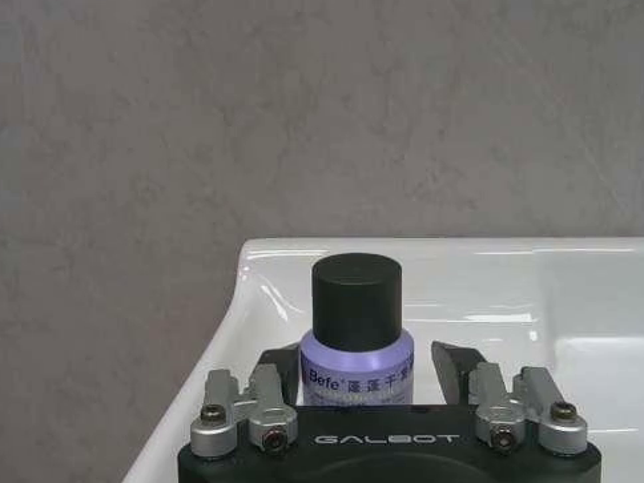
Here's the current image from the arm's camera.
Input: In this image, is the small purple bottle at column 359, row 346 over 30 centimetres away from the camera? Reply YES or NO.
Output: NO
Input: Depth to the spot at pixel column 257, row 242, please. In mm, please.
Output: 392 millimetres
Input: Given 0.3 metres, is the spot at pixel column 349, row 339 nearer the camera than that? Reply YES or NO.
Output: YES
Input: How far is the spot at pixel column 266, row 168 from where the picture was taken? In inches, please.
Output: 15.1 inches
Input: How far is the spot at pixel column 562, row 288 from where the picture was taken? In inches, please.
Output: 14.2 inches
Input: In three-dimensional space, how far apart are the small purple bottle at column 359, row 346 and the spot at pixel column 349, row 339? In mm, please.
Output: 5 millimetres
